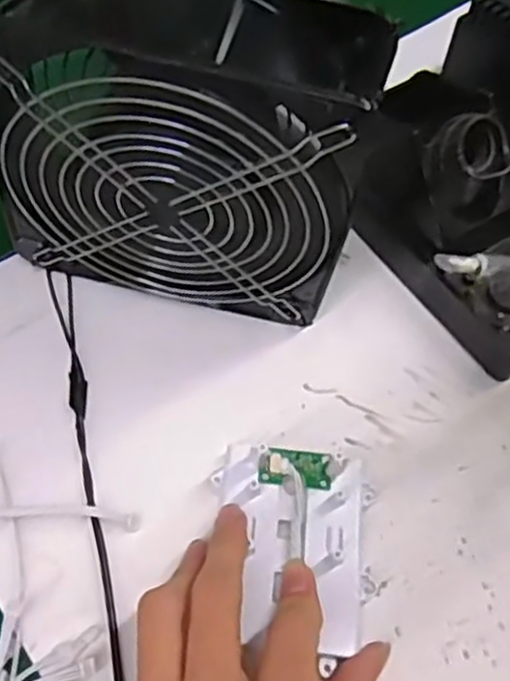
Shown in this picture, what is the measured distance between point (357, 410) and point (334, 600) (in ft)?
0.293

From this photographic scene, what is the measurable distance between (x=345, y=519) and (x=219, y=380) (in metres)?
0.089

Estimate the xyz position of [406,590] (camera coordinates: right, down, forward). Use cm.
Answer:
(6.3, 10.4, 31.1)

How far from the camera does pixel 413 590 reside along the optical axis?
31.2cm

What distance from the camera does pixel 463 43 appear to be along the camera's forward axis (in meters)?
0.399

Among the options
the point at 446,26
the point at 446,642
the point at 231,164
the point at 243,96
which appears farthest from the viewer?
the point at 446,26

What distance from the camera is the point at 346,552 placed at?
0.305 metres

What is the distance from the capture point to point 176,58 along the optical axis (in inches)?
9.36

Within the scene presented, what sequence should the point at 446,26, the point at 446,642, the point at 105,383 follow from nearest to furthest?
1. the point at 446,642
2. the point at 105,383
3. the point at 446,26

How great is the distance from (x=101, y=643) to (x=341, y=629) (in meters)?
0.093

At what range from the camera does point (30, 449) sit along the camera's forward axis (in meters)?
0.323

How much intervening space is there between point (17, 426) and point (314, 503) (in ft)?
0.441

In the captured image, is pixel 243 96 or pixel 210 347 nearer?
pixel 243 96

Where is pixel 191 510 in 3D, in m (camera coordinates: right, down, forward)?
(-0.028, 0.073, 0.321)

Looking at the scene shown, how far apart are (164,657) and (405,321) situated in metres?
0.205

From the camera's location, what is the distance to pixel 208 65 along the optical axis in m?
0.238

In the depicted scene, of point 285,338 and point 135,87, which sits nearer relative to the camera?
point 135,87

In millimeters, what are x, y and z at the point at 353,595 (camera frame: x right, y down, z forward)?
(39, 101, 298)

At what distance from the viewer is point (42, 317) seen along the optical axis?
1.167 ft

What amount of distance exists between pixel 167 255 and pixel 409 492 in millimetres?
150

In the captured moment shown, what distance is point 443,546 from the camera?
12.66 inches

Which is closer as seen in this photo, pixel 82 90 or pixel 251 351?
pixel 82 90

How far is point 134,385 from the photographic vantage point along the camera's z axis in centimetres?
34.7
